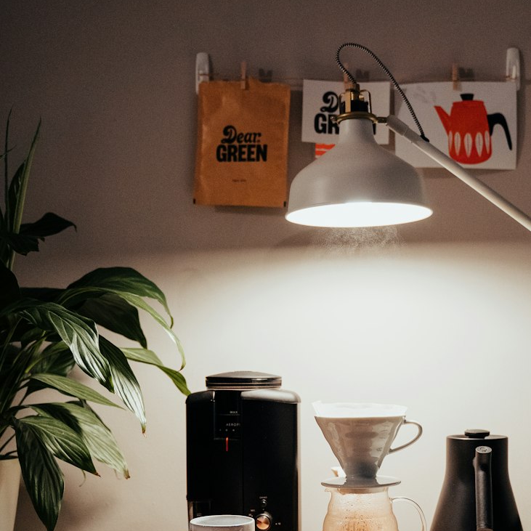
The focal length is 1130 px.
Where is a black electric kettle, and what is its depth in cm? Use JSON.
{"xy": [476, 498], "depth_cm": 150.8}
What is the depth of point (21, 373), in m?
1.539
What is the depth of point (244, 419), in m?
1.523
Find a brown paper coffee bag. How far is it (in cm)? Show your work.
Location: (242, 143)
Opposite edges: (239, 205), (248, 78)
Span in the image = sqrt((248 - 239)**2 + (205 - 78)**2) = 127 px
Real span ~ 19.3 cm
Distance from the camera = focal length * real span / span in the image = 1130 * 19.3 / 127 = 171.7 cm
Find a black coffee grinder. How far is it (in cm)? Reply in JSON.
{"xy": [248, 459], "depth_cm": 152.6}
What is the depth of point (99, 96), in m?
1.739
